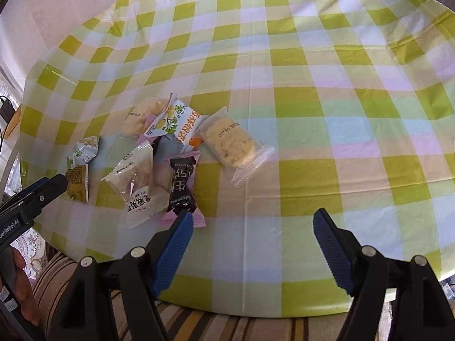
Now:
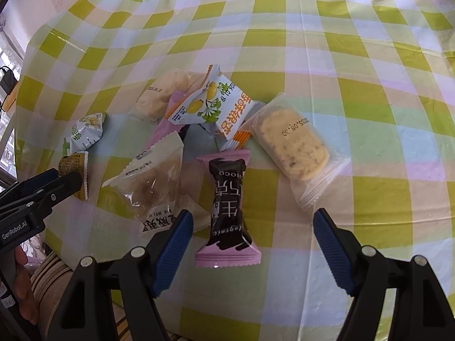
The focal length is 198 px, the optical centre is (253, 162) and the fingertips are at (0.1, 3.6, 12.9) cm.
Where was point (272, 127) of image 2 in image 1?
[213, 131]
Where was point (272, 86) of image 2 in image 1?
[220, 103]
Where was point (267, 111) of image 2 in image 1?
[209, 121]
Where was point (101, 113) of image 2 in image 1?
[96, 136]
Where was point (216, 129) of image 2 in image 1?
[175, 138]
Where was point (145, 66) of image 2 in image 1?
[127, 95]
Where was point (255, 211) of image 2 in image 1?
[203, 192]
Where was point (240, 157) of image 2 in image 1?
[191, 155]
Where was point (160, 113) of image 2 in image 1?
[140, 132]
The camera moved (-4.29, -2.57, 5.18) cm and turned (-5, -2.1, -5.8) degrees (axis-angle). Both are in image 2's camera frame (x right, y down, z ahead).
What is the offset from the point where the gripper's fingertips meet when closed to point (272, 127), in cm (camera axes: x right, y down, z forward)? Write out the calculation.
Match in image 1: (213, 131)
Lens distortion: small
Without the rotation = (213, 131) rotated by (5, 2.1, 5.8) degrees = (224, 110)
Shift in x = 224 - 272 = -48 px
Pixels from centre = 224 - 253 = -29 px
Depth = (focal length * move right - pixels from centre * move ahead) / shift = (198 * (-4.29) - (-29) * 5.18) / (-48) = (-849.42 - (-150.22)) / (-48) = -699.2 / (-48) = 14.6 cm
Right of the camera = (x - centre x) * depth / focal length = (272 - 253) * 14.6 / 198 = 1.4 cm
Down from the camera = (y - centre y) * depth / focal length = (127 - 162) * 14.6 / 198 = -2.6 cm
From the fingertips = (right, down, depth) - fingertips = (1.4, -2.6, 14.6) - (0.1, 3.6, 12.9) = (1.3, -6.2, 1.7) cm
Would the fingertips close on that exact spot? no
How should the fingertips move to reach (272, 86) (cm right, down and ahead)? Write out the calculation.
Match in image 1: (220, 103)
Lens distortion: too large to triangulate
Depth by eye: about 18.3 cm
Right of the camera: about 1.8 cm
Down from the camera: about -7.4 cm
From the fingertips = (right, down, depth) - fingertips = (1.8, -7.4, 18.3) - (0.1, 3.6, 12.9) = (1.7, -11.0, 5.4) cm
Would the fingertips close on that exact spot? no
